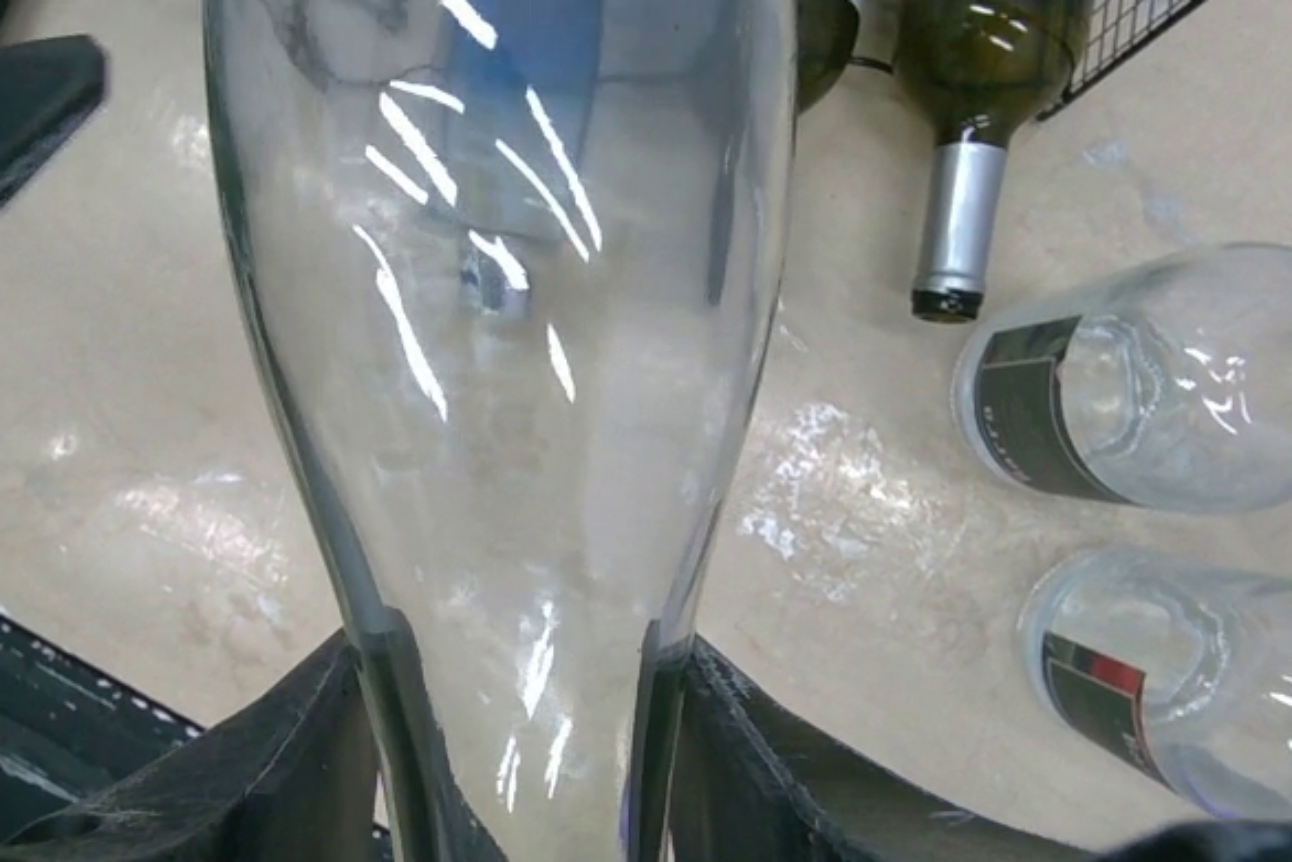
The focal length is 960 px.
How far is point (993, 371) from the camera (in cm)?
40.3
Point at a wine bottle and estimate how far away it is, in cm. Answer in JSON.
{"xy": [1185, 386], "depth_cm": 30.7}
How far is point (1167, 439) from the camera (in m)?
0.315
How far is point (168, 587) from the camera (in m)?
0.486
